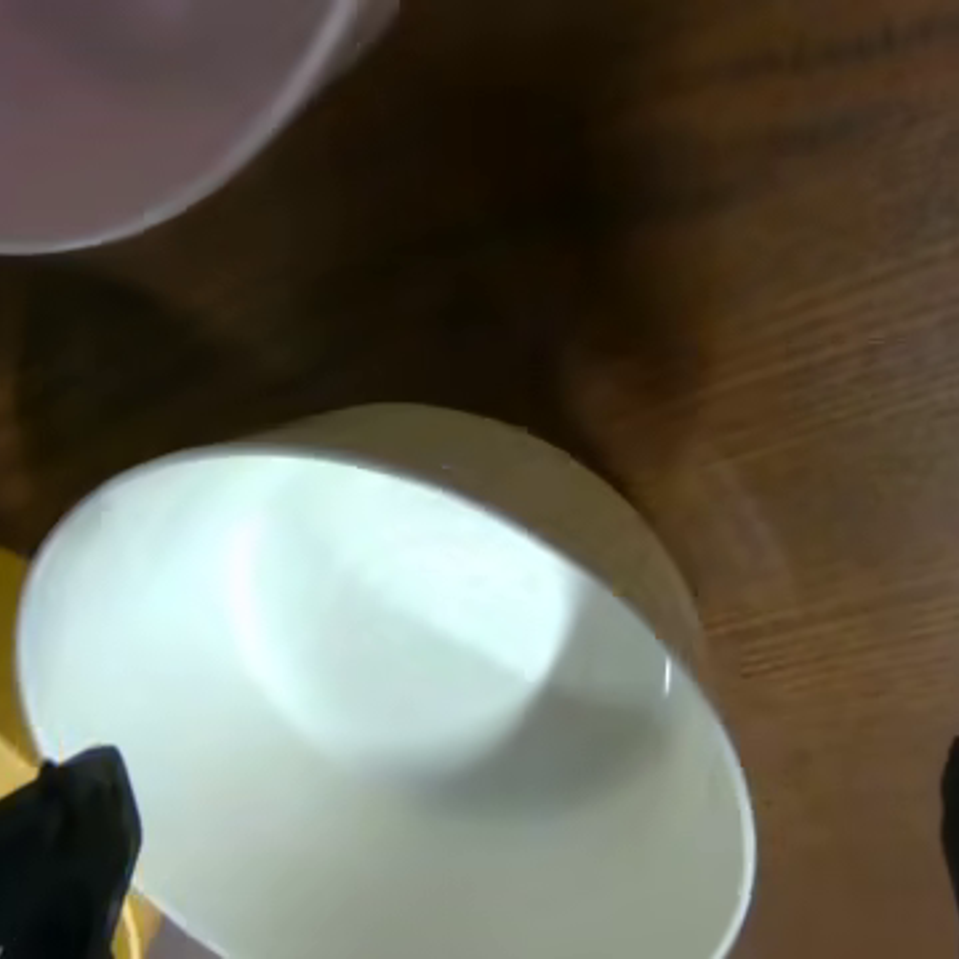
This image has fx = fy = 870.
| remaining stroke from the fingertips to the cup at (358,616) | 8 centimeters. |
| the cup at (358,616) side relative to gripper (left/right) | Left. |
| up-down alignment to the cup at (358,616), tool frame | Down 3 centimeters. |
